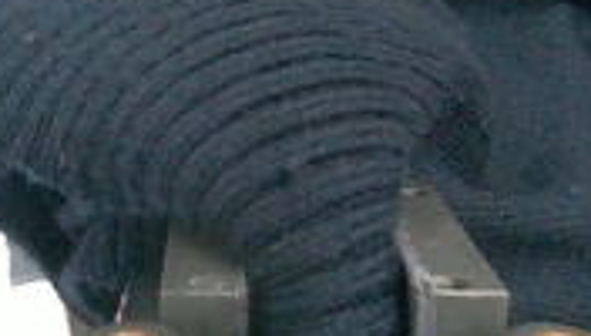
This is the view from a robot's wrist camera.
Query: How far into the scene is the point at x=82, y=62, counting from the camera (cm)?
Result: 9 centimeters
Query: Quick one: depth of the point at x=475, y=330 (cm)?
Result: 8 centimeters
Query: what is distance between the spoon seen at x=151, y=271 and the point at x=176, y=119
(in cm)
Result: No spoon in view
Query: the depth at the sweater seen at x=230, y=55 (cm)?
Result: 9 centimeters
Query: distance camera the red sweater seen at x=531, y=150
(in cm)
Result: Red sweater not visible
